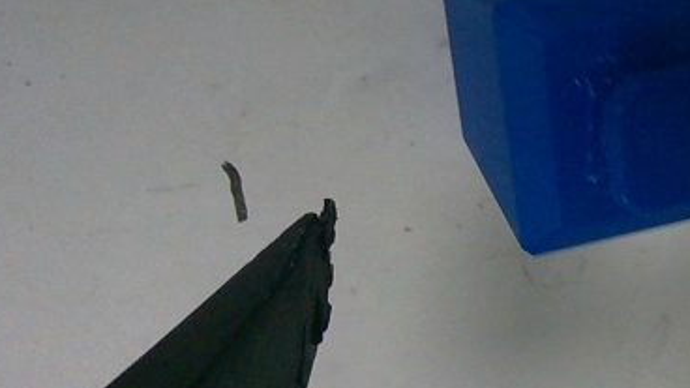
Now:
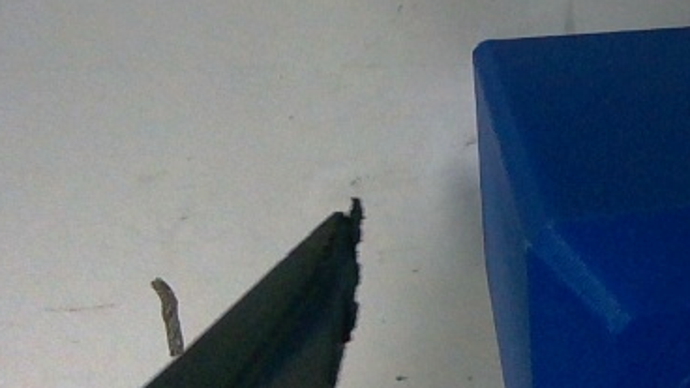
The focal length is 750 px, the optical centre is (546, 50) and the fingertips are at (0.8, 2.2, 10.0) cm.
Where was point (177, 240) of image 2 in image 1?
[238, 132]
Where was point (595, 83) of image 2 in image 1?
out of view
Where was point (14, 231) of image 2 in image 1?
[120, 132]
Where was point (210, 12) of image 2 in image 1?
out of view
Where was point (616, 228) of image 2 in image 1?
out of view
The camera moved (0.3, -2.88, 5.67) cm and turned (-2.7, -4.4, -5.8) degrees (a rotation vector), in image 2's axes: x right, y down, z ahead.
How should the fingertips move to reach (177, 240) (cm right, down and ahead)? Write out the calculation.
Match in image 1: (238, 132)
Lens distortion: small
With the camera's turn undone = (238, 132) rotated by (2.7, 4.4, 5.8) degrees = (299, 67)
Parallax in y = 67 - 240 = -173 px
Pixels from centre = 67 - 50 = 17 px
Depth = (focal length × move down - pixels from centre × move ahead) / parallax = (750 × (-2.88) - 17 × 5.67) / (-173) = (-2160 - 96.39) / (-173) = -2256.39 / (-173) = 13.0 cm
Right of the camera = (x - centre x) × depth / focal length = (177 - 546) × 13.0 / 750 = -6.4 cm
Down from the camera = (y - centre y) × depth / focal length = (240 - 50) × 13.0 / 750 = 3.3 cm
From the fingertips = (right, down, depth) - fingertips = (-6.4, 3.3, 13.0) - (0.8, 2.2, 10.0) = (-7.2, 1.1, 3.0) cm
Is that point where the fingertips would close? no
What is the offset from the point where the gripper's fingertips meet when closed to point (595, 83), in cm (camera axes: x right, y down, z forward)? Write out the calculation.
Match in image 1: out of view, so can't triangulate
Depth by eye ≈ 10.3 cm
Right of the camera = (x - centre x) × depth / focal length = (595 - 546) × 10.3 / 750 = 0.7 cm
Down from the camera = (y - centre y) × depth / focal length = (83 - 50) × 10.3 / 750 = 0.5 cm
From the fingertips = (right, down, depth) - fingertips = (0.7, 0.5, 10.3) - (0.8, 2.2, 10.0) = (-0.1, -1.7, 0.3) cm
Is that point where the fingertips would close? maybe
